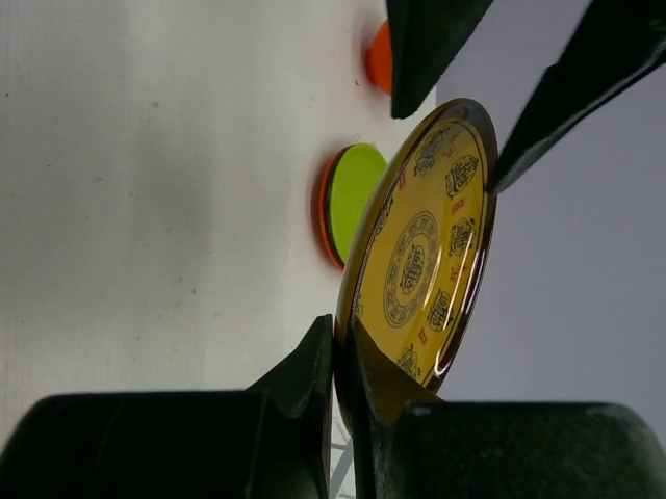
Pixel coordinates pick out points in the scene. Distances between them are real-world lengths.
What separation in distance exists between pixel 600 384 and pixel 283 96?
609 mm

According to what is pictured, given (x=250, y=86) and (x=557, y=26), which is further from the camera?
(x=557, y=26)

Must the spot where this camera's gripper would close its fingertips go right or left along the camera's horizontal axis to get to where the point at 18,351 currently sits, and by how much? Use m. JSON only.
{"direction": "left", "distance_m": 0.170}

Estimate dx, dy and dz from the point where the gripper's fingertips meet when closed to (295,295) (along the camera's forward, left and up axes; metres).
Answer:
(0.264, 0.045, -0.022)

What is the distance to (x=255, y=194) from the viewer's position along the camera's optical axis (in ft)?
1.188

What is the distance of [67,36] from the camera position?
0.755 feet

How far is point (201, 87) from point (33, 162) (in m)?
0.134

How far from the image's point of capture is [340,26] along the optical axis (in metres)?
0.474

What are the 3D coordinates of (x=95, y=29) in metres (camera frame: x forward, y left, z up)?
(0.243, 0.148, 0.136)

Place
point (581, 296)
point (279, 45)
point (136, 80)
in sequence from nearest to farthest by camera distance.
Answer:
point (136, 80)
point (279, 45)
point (581, 296)

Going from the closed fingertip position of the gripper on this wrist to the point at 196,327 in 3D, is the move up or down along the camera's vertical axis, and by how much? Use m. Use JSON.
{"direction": "down", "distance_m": 0.037}

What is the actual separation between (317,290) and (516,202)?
428 mm

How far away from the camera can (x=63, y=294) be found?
232 mm

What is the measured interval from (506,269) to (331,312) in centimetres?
37.3

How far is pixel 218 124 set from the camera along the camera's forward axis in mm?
324

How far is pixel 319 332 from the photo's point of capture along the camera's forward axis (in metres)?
0.113

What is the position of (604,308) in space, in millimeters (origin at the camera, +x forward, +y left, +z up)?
(618, -401, -80)

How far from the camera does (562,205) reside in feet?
2.155

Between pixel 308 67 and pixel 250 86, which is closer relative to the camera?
pixel 250 86

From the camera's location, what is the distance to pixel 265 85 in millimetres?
370

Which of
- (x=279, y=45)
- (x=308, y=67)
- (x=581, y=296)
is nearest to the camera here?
(x=279, y=45)

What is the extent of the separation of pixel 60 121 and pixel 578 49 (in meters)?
0.253

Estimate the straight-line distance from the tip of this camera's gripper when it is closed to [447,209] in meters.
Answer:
0.091

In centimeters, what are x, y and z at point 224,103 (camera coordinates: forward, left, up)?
(32.9, 9.5, 12.3)

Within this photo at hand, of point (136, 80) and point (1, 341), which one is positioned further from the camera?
point (136, 80)

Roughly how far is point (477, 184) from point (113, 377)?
247 millimetres

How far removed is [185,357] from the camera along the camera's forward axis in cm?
30.4
